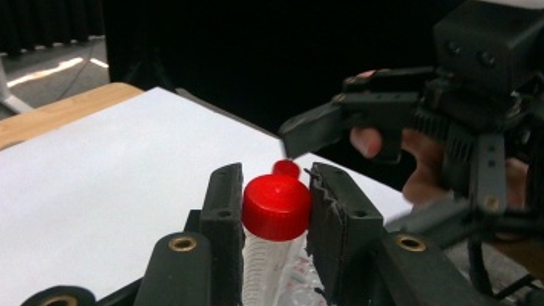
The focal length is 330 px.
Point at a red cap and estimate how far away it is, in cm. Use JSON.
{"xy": [278, 195], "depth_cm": 9.3}
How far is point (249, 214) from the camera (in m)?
0.094
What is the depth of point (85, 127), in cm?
46.6
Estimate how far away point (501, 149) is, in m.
0.150
